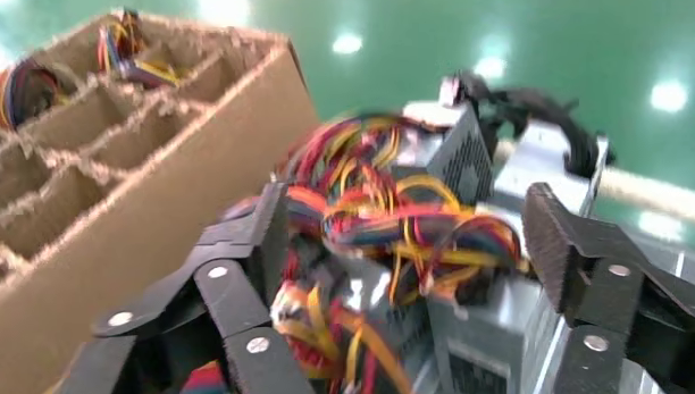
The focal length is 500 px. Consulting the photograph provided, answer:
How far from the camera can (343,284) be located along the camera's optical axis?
30.4 cm

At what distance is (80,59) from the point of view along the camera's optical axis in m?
0.522

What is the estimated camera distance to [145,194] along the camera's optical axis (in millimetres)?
361

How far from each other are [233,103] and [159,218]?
11.3 cm

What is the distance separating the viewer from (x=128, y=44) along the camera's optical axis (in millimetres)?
524

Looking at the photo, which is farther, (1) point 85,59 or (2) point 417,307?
(1) point 85,59

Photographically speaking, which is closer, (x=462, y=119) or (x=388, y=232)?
(x=388, y=232)

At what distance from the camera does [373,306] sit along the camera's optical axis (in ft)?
0.950

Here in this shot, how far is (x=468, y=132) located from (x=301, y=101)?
0.171m

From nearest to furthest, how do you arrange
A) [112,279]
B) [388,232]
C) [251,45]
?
[388,232]
[112,279]
[251,45]

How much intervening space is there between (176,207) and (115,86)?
0.178m

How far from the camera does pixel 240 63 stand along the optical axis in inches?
19.81

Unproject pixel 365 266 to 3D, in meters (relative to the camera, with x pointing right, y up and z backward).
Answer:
(0.011, -0.043, -0.307)

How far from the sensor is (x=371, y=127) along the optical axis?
1.242 feet

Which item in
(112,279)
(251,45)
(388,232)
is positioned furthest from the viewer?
(251,45)

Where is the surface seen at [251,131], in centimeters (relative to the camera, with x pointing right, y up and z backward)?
(-8.3, 5.8, -43.7)

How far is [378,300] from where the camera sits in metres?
0.291

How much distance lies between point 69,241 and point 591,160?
1.153 feet

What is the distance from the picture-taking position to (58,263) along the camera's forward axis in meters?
0.316

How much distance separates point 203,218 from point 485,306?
233 millimetres

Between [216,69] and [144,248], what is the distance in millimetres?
215

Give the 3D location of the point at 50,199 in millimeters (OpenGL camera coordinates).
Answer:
(-228, -2, -391)

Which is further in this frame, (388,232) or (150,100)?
(150,100)
